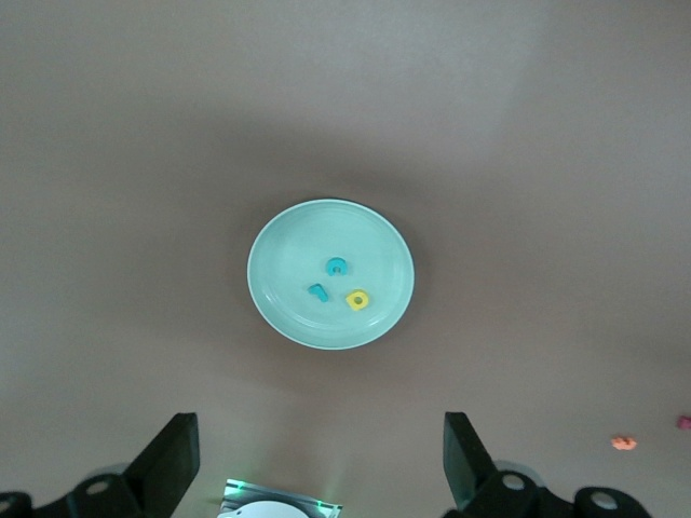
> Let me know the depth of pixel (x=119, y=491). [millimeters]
102
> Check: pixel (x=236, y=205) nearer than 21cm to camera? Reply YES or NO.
NO
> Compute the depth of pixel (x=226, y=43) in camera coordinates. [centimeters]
42
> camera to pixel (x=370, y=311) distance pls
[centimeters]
53
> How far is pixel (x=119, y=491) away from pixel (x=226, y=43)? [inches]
17
